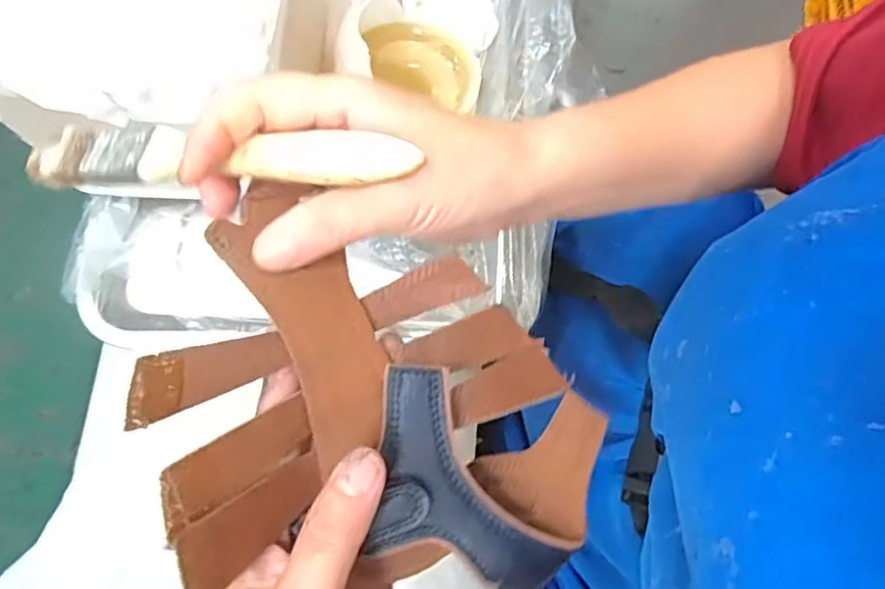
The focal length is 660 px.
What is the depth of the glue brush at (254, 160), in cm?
23.2
